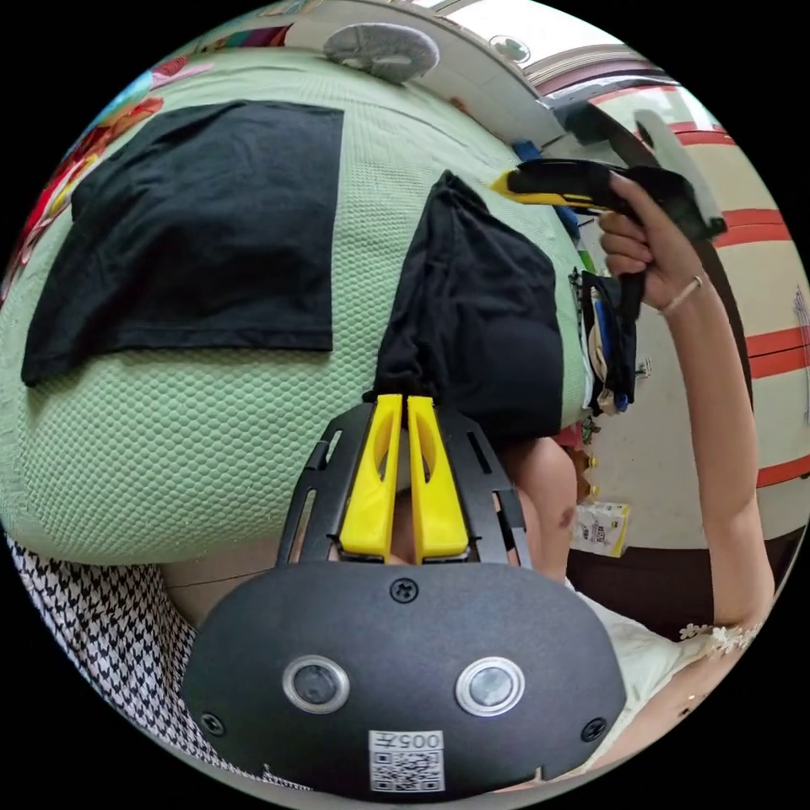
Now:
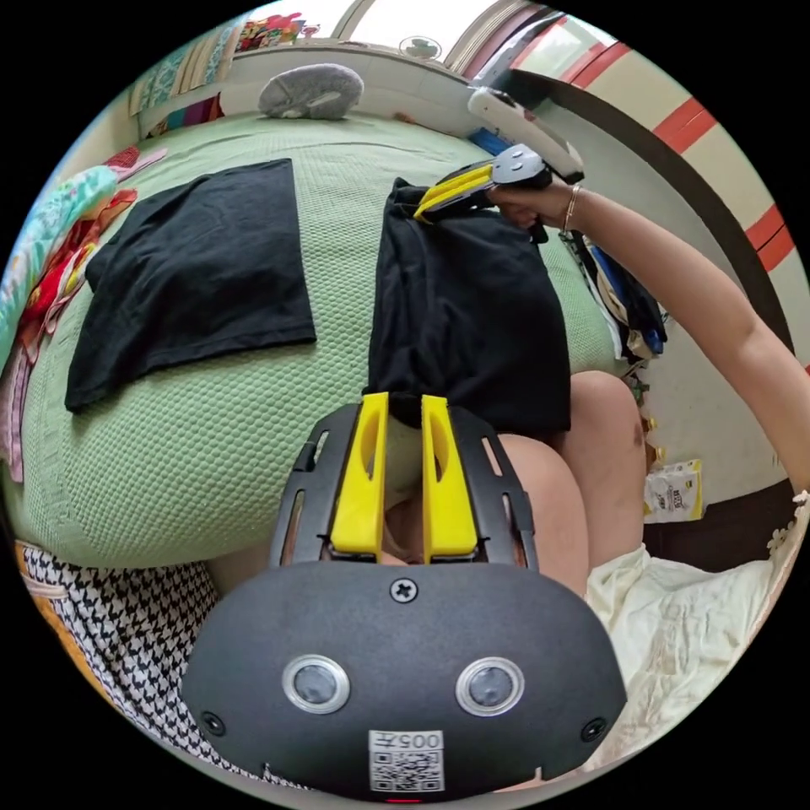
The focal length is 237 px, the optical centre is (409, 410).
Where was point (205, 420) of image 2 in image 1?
[191, 429]
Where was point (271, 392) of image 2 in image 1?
[273, 407]
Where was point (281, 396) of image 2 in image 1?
[284, 412]
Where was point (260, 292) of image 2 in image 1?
[278, 276]
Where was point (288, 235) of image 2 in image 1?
[324, 209]
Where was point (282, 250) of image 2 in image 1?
[313, 227]
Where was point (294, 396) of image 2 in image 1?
[299, 415]
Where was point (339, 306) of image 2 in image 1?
[363, 314]
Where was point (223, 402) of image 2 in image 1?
[215, 409]
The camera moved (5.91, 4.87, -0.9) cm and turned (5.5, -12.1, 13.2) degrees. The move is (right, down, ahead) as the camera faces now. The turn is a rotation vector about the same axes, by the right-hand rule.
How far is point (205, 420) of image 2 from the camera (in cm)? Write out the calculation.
Same point in image 1: (191, 429)
Lens distortion: too large to triangulate
Depth by eye ≈ 15.7 cm
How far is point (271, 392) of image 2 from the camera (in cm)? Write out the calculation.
Same point in image 1: (273, 407)
Lens distortion: too large to triangulate
Depth by eye ≈ 18.9 cm
